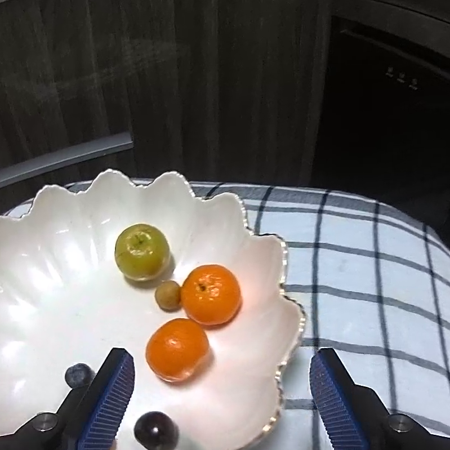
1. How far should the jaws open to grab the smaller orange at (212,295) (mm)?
45 mm.
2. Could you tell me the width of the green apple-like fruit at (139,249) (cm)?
4.5 cm.
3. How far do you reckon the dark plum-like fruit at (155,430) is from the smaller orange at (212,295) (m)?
0.103 m.
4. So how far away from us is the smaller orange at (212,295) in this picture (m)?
0.250 m.
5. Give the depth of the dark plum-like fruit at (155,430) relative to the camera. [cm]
19.3 cm.
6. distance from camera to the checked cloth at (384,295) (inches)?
11.4 in.
